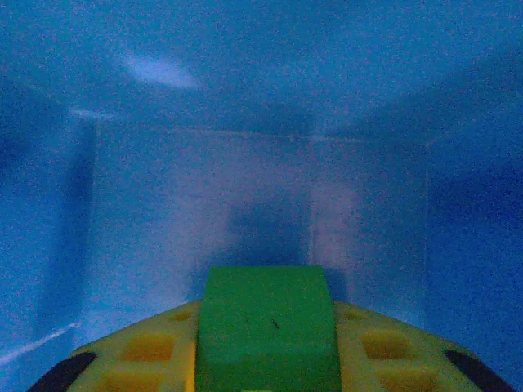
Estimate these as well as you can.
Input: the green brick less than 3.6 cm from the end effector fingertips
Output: Yes.
